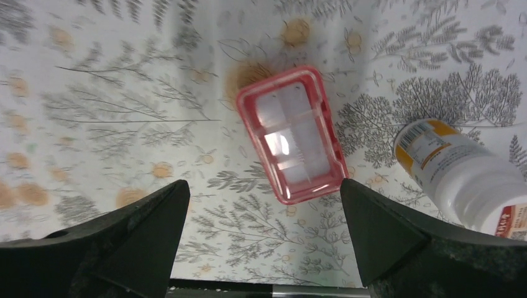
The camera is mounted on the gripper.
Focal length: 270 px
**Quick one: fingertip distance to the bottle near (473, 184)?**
12.3 centimetres

